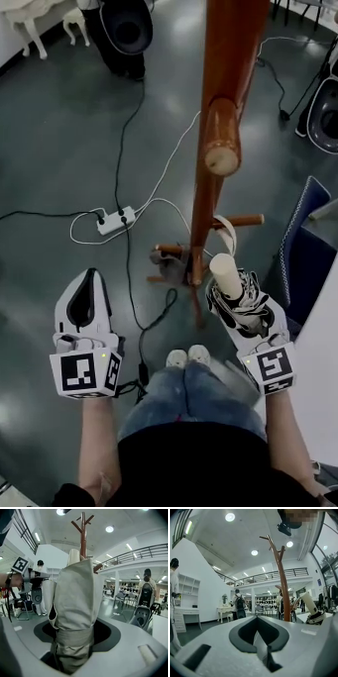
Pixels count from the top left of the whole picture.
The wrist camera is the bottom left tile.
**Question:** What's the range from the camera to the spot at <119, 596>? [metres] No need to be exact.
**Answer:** 2.3 meters.

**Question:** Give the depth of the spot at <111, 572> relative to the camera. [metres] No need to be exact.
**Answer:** 3.9 meters.

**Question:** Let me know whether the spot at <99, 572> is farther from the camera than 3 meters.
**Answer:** Yes.

